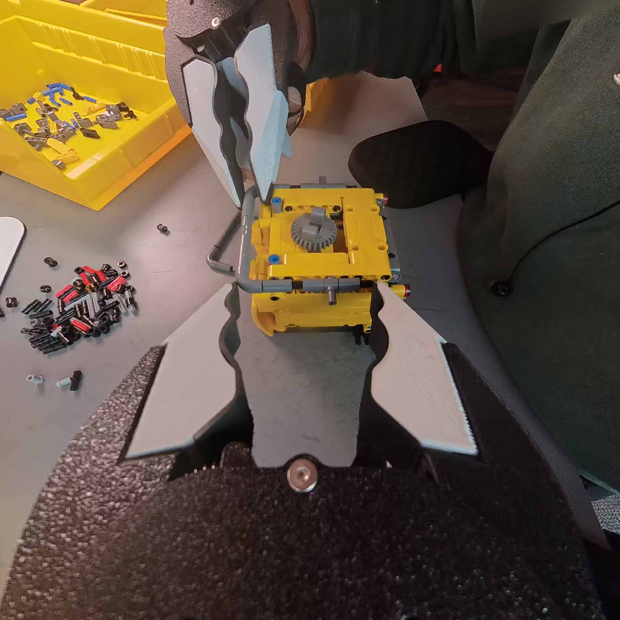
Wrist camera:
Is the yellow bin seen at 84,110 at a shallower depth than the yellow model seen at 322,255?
no

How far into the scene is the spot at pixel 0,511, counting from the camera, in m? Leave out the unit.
0.178

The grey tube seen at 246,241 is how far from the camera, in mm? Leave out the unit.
156

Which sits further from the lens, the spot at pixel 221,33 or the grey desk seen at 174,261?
grey desk seen at 174,261

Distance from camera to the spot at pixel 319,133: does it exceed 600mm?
no

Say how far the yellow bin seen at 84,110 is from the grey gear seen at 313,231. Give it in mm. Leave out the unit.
483

